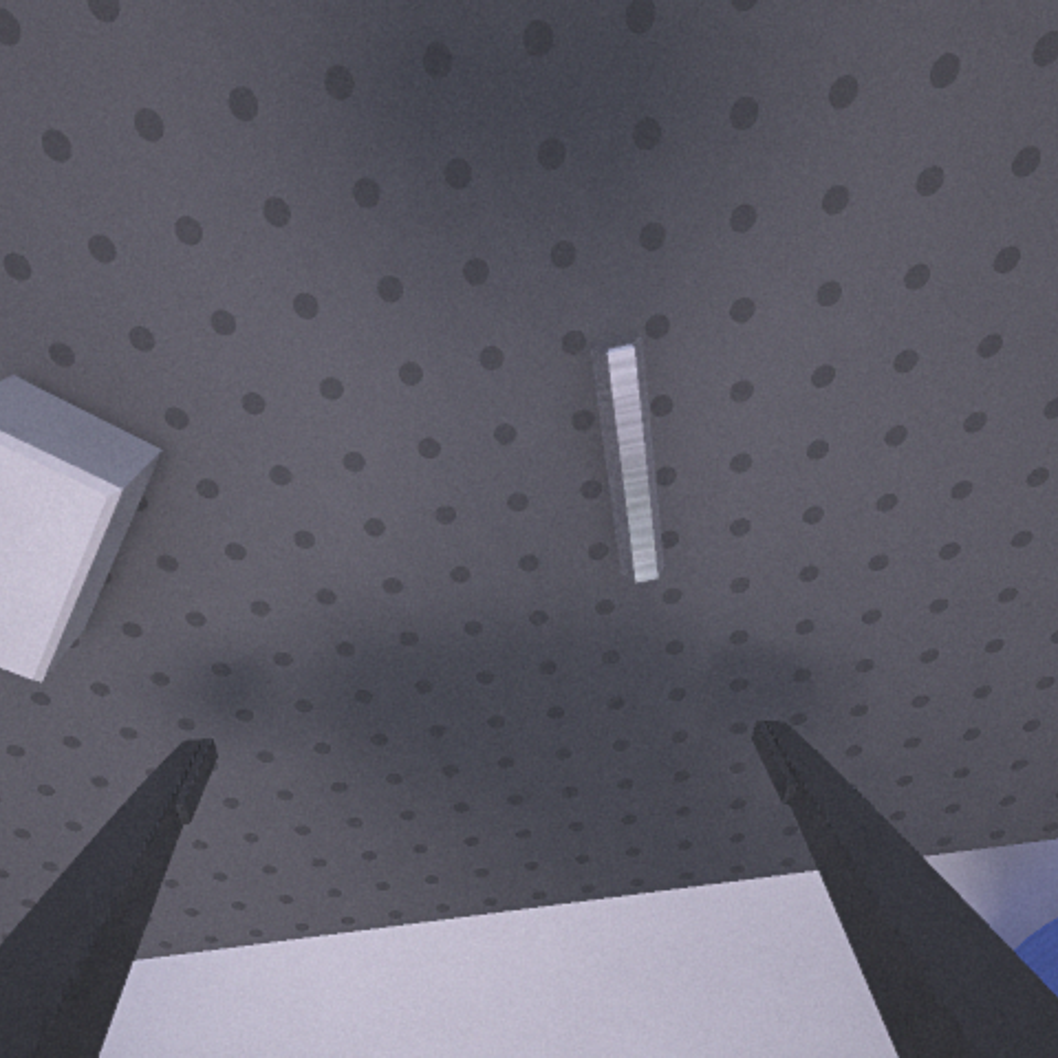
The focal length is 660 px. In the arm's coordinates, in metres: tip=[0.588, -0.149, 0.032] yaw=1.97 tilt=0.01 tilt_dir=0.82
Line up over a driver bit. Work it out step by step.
Driver bit: pixel (629, 455)
Going straight down, the gripper lands at: (482, 643)
Gap right in the picture ≈ 0.027 m
Gap up in the picture ≈ 0.048 m
Picture right, in the arm's axes = (cos(yaw), sin(yaw)) = (cos(1.97), sin(1.97)) = (-0.389, 0.921)
Picture up, in the arm's axes = (-sin(yaw), cos(yaw)) = (-0.921, -0.389)
Move = gap right · picture right + gap up · picture up = 0.027 · (-0.389, 0.921) + 0.048 · (-0.921, -0.389) = (-0.055, 0.006) m
New position = tip + move = (0.588, -0.149) + (-0.055, 0.006) = (0.533, -0.143) m
Length of the move = √((-0.055)² + 0.006²) = 0.055 m
Already lined up (within 0.02 m)? 0.055 ≥ 0.02, so no
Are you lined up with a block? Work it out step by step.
Block: pixel (20, 525)
Going straight down, the gripper lands at: (482, 643)
Gap right in the picture ≈ -0.077 m
Gap up in the picture ≈ 0.044 m
Picture right, in the arm's axes = (cos(yaw), sin(yaw)) = (cos(1.97), sin(1.97)) = (-0.389, 0.921)
Picture up, in the arm's axes = (-sin(yaw), cos(yaw)) = (-0.921, -0.389)
Move = gap right · picture right + gap up · picture up = -0.077 · (-0.389, 0.921) + 0.044 · (-0.921, -0.389) = (-0.011, -0.088) m
New position = tip + move = (0.588, -0.149) + (-0.011, -0.088) = (0.577, -0.237) m
Length of the move = √((-0.011)² + (-0.088)²) = 0.089 m
Lined up (within 0.02 m)? 0.089 ≥ 0.02, so no
